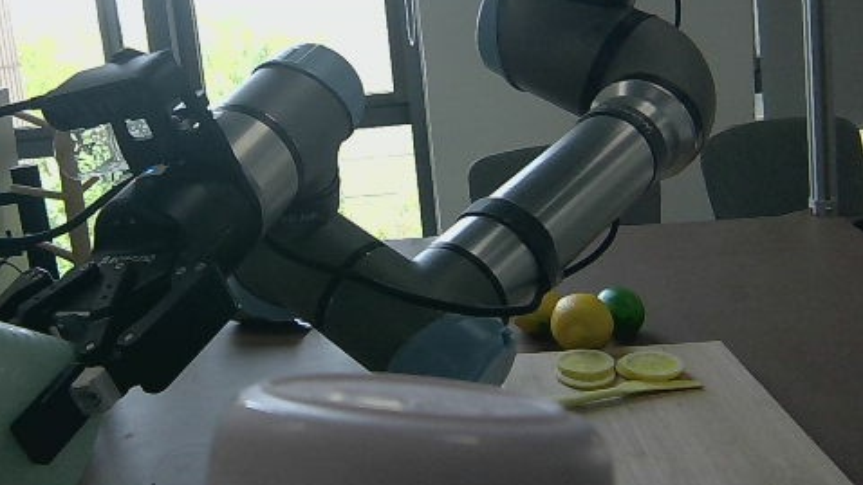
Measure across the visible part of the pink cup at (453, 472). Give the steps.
Physical size: about 4.5 cm
Edge pixels: (208, 472), (612, 472)
Size in the image = 612 - 208 = 404 px
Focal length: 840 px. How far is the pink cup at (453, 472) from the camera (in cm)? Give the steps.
Distance from the camera = focal length * physical size / size in the image = 840 * 4.5 / 404 = 9.4 cm
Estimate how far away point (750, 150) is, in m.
1.98
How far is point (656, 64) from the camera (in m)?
0.65
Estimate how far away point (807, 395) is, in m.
0.79
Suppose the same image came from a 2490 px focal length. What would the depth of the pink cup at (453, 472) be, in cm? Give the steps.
Distance from the camera = focal length * physical size / size in the image = 2490 * 4.5 / 404 = 27.7 cm
